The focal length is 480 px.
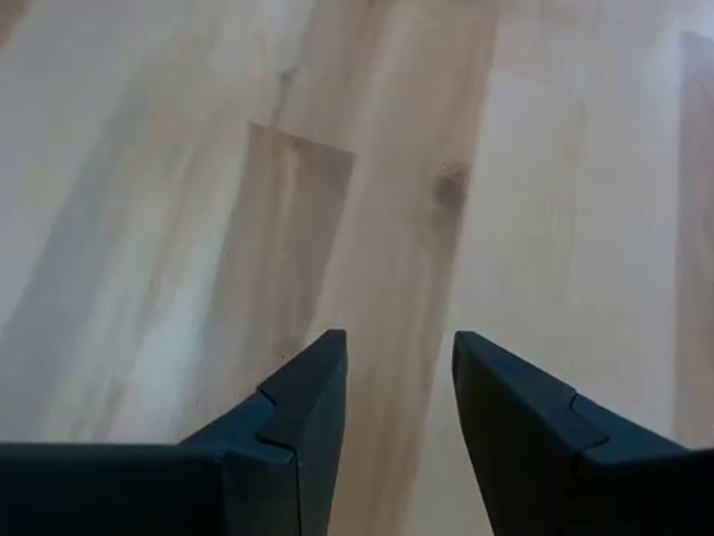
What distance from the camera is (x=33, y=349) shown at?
0.143 meters

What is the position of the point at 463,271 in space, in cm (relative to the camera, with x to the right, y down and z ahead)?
(3.8, 0.1, 17.1)

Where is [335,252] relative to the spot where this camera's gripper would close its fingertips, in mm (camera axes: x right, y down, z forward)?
(-18, -26, 57)

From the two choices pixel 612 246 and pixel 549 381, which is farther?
pixel 612 246

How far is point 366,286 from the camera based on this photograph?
0.164 meters

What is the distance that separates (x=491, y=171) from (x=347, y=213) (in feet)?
0.196

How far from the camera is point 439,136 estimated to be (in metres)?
0.187

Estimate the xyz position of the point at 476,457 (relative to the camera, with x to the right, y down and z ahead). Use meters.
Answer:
(0.023, 0.036, 0.090)

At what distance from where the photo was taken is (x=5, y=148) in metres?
0.159

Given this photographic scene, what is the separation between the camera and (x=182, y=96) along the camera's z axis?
175 mm

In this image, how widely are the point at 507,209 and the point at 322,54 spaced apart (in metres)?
0.094

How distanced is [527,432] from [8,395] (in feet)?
0.473

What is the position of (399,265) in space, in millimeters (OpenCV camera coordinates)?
(15, -1, 168)

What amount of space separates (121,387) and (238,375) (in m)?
0.034

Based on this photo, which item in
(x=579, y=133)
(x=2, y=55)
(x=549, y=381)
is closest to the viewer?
(x=549, y=381)

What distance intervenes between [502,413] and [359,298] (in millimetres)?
90

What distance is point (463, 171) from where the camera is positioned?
0.602 ft

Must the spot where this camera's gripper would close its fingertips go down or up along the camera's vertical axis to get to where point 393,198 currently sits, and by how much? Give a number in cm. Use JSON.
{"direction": "up", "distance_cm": 4.5}

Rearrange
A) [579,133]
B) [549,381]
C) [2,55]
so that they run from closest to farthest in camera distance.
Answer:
[549,381] < [2,55] < [579,133]

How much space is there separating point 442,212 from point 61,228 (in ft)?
0.422

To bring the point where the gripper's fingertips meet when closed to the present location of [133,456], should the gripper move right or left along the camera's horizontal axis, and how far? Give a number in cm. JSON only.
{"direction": "left", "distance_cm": 2.8}

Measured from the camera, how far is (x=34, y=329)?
0.144m

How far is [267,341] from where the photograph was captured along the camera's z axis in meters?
0.154

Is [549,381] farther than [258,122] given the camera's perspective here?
No

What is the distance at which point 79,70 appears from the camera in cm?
17.2

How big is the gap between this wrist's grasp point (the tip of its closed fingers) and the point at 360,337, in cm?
5.1
